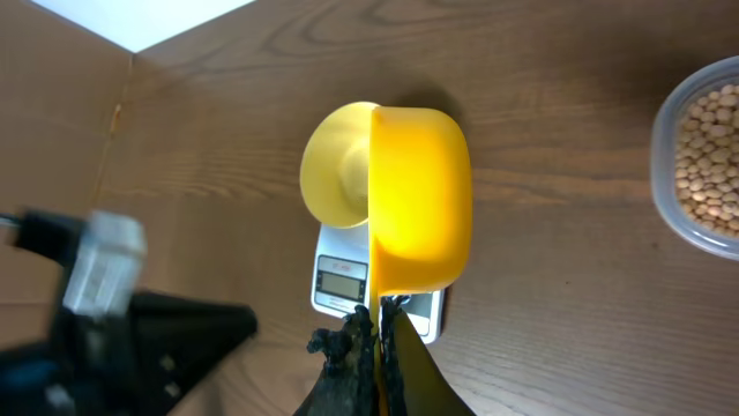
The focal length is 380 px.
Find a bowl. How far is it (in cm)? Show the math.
Location: (335, 173)
Edge pixels: (331, 225), (342, 107)
Span in pixels = sqrt((342 - 331)^2 + (225 - 107)^2) = 119 px
True span ≈ 11.4 cm
Depth = focal length * true span / span in pixels = 380 * 11.4 / 119 = 36.4 cm
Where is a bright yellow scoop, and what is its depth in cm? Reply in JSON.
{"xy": [422, 198], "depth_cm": 9.3}
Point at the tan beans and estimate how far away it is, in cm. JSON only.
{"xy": [706, 146], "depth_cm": 22.2}
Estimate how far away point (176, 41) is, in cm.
79.5
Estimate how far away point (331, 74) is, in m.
0.502
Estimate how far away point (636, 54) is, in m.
0.304
